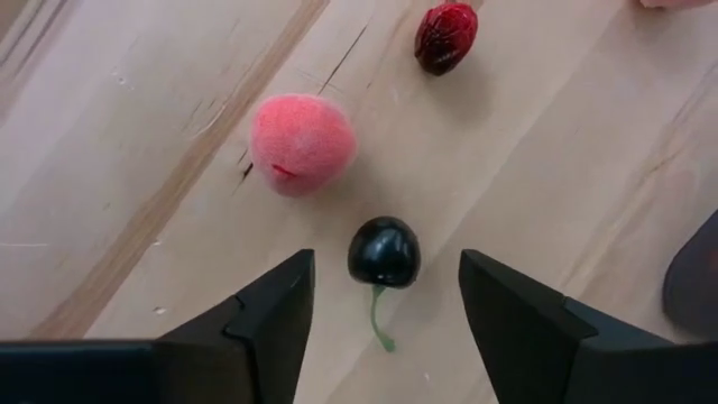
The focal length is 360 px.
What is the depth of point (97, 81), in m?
0.12
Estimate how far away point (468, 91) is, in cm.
13.7
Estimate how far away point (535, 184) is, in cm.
14.4
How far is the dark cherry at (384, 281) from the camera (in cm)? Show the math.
True size ≈ 2.0 cm
Opposite edges: (347, 269), (404, 288)
Apparent size = sqrt((404 - 347)^2 + (288 - 269)^2) = 60 px
Depth = focal length * true size / apparent size = 360 * 2.0 / 60 = 12.0 cm
